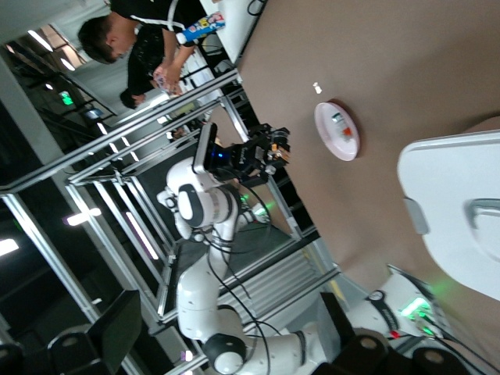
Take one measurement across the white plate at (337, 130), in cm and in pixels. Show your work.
True size: about 17.6 cm
Edge pixels: (323, 102), (352, 159)
Size in the image = sqrt((352 - 323)^2 + (159 - 102)^2) = 64 px
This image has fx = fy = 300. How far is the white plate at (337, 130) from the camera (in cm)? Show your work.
Depth = focal length * true size / size in the image = 300 * 17.6 / 64 = 82.5 cm
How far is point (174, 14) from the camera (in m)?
1.48
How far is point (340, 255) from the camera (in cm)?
147.8
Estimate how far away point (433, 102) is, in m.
0.52
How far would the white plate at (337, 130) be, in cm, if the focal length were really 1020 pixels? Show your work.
Depth = focal length * true size / size in the image = 1020 * 17.6 / 64 = 280.5 cm
